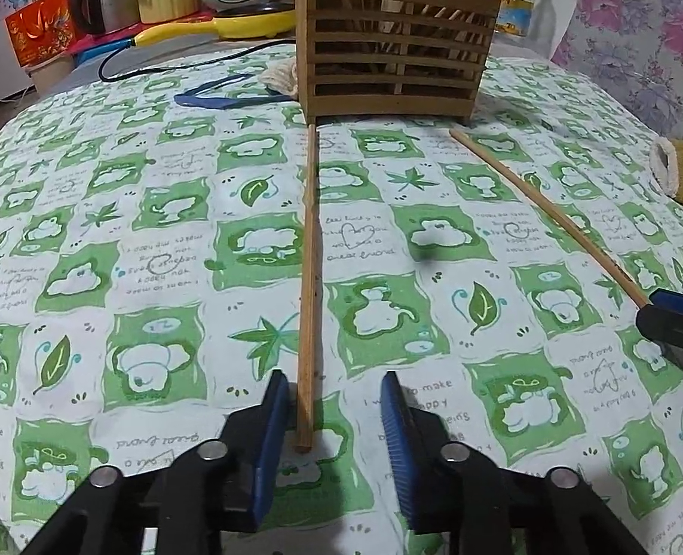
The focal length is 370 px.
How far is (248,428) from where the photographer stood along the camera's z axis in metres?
0.085

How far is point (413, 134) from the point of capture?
257mm

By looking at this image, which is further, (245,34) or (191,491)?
(245,34)

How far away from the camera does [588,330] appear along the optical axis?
5.88 inches

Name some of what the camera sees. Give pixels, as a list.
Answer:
- band [221, 96]

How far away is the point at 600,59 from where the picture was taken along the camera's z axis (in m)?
0.512

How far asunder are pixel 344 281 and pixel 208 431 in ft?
0.273

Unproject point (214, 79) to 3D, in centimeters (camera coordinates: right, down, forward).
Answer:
(-13.0, -20.7, 32.5)

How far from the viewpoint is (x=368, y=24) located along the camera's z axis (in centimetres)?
20.8

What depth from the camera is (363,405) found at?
0.123 m

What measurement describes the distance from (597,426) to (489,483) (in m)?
0.093

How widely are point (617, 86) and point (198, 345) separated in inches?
32.21

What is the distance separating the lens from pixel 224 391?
0.122 meters

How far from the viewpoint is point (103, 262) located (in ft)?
0.514

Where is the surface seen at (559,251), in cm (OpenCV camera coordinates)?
(12.4, -1.6, 18.4)

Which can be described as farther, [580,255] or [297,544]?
[580,255]

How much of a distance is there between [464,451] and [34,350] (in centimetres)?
17.2

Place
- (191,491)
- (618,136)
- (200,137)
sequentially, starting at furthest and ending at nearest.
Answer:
(618,136) → (200,137) → (191,491)
